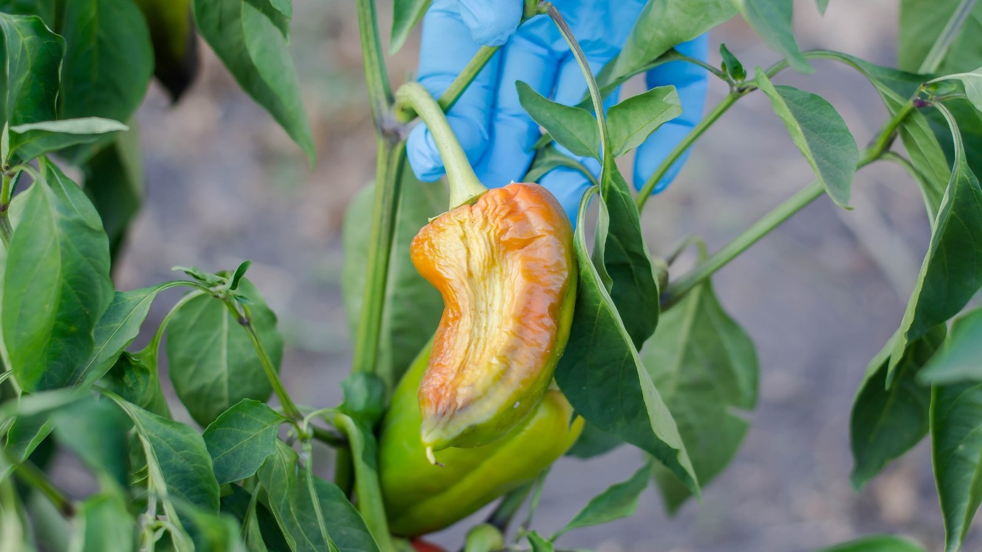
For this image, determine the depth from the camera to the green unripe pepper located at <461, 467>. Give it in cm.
44.6 cm.
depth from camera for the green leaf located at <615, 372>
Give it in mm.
370 mm.
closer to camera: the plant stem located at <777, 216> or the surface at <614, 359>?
The surface at <614, 359>.
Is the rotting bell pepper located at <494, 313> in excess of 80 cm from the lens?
No.
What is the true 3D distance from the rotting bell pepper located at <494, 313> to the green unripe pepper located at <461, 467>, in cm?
10.7 cm.
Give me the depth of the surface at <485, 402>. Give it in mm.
352 mm.
